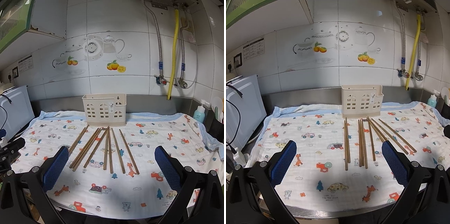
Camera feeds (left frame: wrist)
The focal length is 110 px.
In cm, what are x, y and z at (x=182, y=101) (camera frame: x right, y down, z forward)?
(43.3, -6.8, 54.7)

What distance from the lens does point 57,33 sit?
364 millimetres

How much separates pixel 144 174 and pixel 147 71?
488 millimetres

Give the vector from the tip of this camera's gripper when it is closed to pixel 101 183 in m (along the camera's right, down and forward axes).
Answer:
(-0.028, 0.152, 0.113)

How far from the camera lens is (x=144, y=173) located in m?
0.26

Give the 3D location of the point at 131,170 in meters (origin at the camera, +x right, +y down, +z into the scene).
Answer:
(0.059, 0.174, 0.276)

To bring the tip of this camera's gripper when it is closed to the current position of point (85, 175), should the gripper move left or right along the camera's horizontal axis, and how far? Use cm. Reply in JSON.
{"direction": "left", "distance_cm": 7.8}

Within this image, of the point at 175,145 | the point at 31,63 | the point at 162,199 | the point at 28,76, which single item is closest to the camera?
the point at 162,199

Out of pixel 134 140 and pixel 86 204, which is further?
pixel 134 140

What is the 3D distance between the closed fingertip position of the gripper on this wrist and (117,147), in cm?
25.6

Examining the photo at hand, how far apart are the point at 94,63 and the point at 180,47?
0.50 metres

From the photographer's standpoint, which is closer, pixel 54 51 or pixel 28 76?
pixel 54 51

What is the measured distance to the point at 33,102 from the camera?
0.61 m

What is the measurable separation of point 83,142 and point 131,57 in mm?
473

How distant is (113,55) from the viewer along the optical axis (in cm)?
50.0

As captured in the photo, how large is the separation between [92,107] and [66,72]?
11.43 inches

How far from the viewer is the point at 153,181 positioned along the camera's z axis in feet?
0.77

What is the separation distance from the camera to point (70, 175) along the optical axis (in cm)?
25.9

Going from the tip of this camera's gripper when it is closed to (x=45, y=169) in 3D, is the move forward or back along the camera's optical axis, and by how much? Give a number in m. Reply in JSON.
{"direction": "back", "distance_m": 0.065}

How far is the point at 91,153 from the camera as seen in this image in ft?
1.12

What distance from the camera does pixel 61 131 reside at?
46.8 centimetres

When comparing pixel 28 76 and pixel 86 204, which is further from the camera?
pixel 28 76

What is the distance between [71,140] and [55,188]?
227 millimetres

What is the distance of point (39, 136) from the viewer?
0.43 m

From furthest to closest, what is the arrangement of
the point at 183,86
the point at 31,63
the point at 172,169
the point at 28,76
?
the point at 28,76
the point at 31,63
the point at 183,86
the point at 172,169

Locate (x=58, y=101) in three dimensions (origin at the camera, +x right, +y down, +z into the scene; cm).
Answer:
(-33.5, -6.7, 60.3)

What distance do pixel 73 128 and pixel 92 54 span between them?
1.314ft
